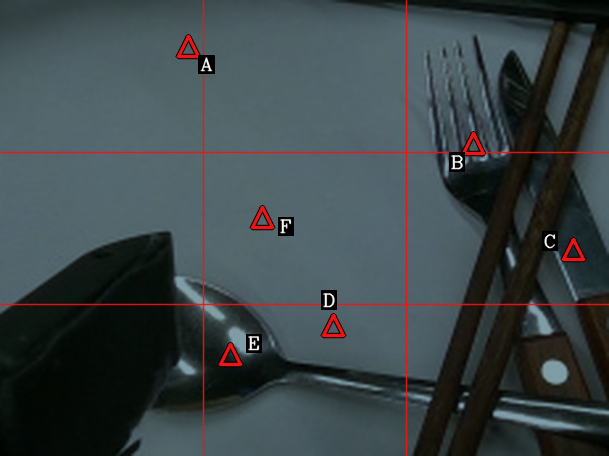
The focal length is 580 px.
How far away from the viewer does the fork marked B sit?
Roughly 7.1 in.
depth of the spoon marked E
Roughly 6.0 in.
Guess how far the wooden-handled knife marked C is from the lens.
Roughly 5.7 in.
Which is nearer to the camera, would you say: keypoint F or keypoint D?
Keypoint D.
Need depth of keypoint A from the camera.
Roughly 10.1 in.
